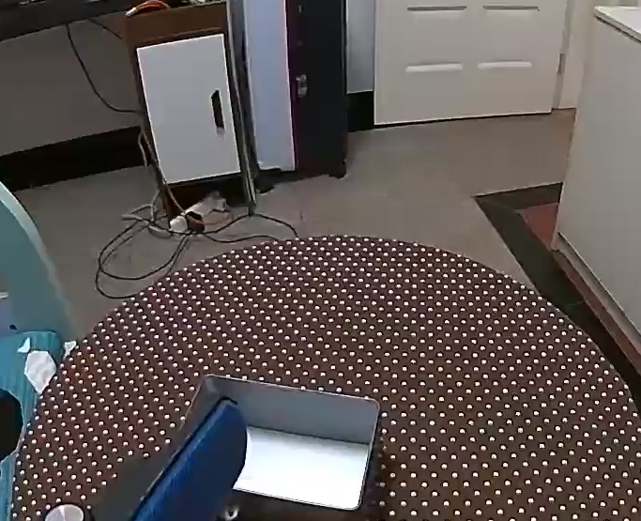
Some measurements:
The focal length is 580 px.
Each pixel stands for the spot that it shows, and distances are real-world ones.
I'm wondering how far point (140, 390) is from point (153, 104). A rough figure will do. 1.3 m
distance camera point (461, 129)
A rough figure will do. 2.3 m
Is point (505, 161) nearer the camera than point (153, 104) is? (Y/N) N
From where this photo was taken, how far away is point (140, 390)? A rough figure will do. 0.5 m
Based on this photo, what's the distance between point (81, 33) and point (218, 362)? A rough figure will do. 1.9 m
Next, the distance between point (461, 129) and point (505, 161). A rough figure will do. 0.3 m
